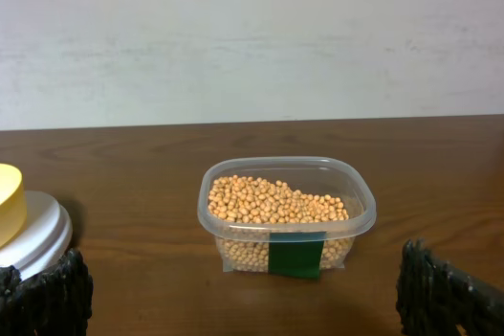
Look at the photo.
Right now, the green label is 17 cm from the gripper tips.
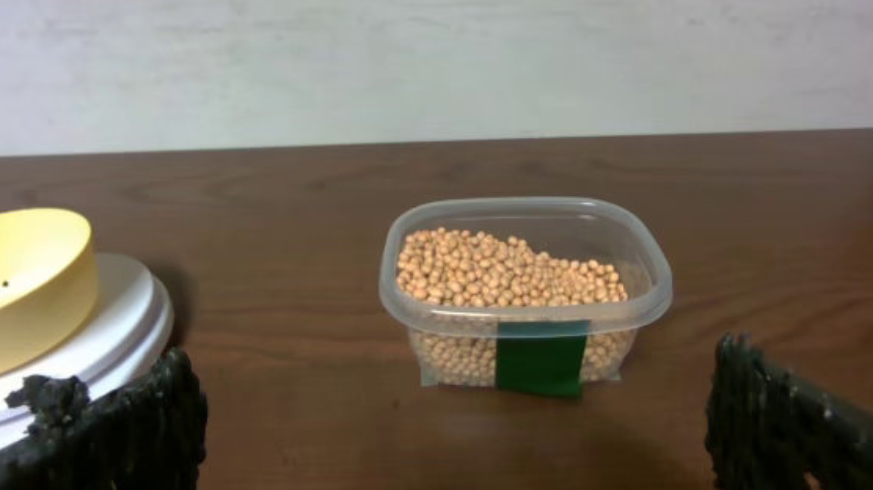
Right now, the white scale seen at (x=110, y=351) is 27 cm from the gripper tips.
